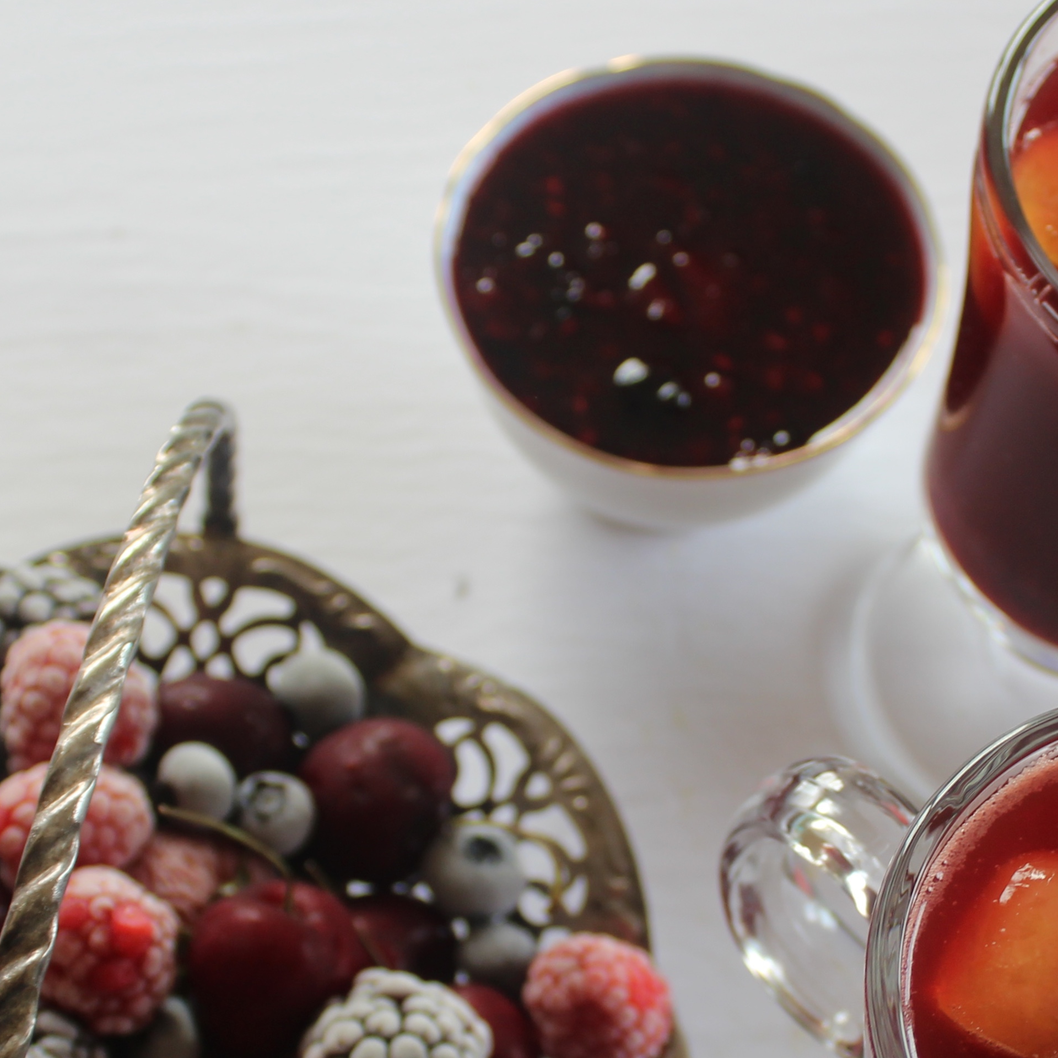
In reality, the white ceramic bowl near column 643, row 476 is 7.6 centimeters wide.
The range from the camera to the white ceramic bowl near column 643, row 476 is 42.5 centimeters.
